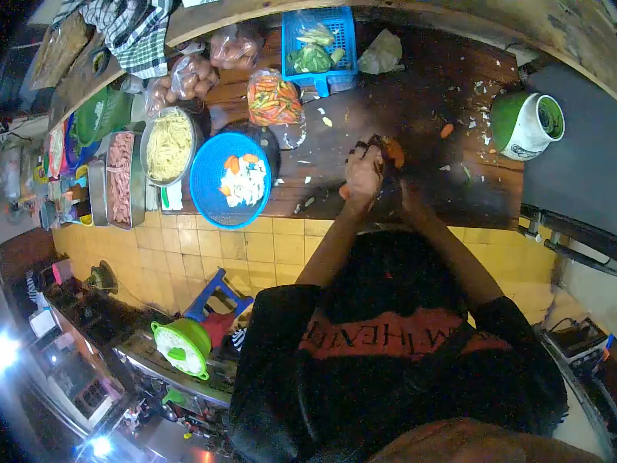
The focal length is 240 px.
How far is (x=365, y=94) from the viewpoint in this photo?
0.514 meters

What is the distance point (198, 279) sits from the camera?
5.438 feet

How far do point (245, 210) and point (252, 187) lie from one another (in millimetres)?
66

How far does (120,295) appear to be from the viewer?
1935 millimetres

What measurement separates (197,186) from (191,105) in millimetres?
280

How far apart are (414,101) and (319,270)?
1.577ft

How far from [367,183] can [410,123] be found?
217 mm

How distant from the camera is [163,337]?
40.06 inches

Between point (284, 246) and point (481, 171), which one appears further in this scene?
point (284, 246)

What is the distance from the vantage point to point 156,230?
166.0 cm

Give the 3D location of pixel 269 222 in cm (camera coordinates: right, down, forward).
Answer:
(-24.5, -5.4, 149.1)

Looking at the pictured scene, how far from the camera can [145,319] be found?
1411mm

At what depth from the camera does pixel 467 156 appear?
0.507 meters

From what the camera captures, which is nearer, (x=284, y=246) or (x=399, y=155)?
(x=399, y=155)

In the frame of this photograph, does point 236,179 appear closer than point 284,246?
Yes

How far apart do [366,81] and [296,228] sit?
1.033 meters

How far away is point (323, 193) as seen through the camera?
24.20 inches

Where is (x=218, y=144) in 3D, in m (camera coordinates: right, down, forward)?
(-0.235, -0.222, 0.552)

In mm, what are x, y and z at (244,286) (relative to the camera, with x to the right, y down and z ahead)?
(-451, 376, 1587)

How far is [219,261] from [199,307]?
0.373 meters

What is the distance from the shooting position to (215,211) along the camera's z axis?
0.621 metres
